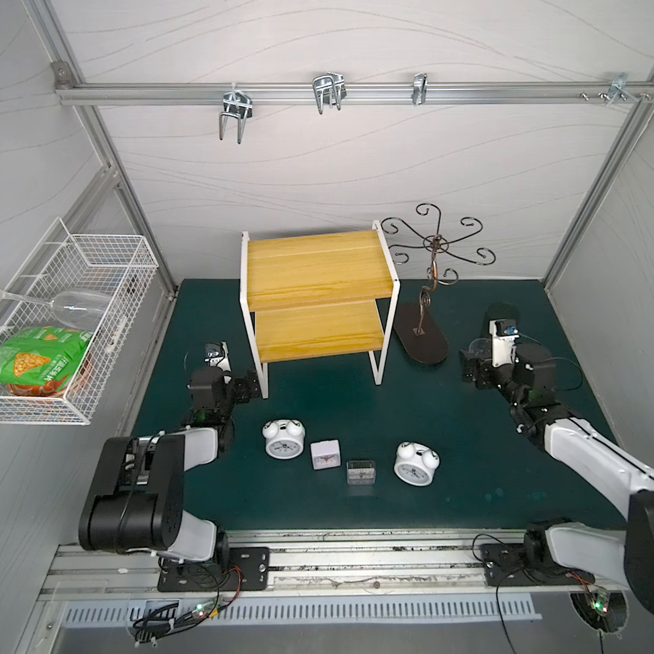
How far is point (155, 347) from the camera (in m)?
1.14
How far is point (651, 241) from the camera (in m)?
0.87
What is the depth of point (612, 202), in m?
1.00
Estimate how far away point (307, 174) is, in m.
0.99
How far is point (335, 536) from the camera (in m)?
0.81
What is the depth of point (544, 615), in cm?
70.7
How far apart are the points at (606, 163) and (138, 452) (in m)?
1.15
